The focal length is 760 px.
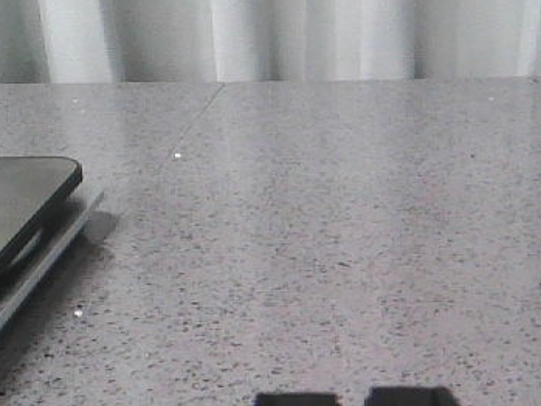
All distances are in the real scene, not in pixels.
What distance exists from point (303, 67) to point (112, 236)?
1.172ft

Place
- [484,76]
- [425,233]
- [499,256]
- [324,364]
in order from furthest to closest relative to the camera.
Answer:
[484,76], [425,233], [499,256], [324,364]

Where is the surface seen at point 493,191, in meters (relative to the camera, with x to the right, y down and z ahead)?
(0.127, -0.007, 0.426)

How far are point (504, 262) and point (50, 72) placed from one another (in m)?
0.52

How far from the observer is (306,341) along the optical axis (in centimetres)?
29.7

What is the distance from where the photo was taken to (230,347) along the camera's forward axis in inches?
11.72

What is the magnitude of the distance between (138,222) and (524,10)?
41.9 centimetres

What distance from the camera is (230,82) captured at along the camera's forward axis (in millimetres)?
699

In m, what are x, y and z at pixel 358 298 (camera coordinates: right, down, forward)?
(0.038, 0.041, 0.326)

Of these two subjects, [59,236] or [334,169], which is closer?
[59,236]

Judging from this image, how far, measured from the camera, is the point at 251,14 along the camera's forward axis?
685 mm

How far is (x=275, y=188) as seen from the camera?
0.45m

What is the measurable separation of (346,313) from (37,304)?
13.5cm

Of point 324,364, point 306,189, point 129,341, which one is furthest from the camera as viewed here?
point 306,189

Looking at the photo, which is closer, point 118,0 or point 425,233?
point 425,233

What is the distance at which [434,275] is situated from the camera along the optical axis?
1.117 feet

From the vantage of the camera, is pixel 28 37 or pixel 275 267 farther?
pixel 28 37

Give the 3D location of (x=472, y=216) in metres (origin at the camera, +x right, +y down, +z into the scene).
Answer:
(0.107, 0.007, 0.397)

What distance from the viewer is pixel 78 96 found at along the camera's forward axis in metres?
0.67

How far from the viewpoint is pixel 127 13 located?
70.9 cm

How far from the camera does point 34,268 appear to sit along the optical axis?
0.33m

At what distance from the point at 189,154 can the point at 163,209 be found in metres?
0.09

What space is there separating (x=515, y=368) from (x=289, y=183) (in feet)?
0.71
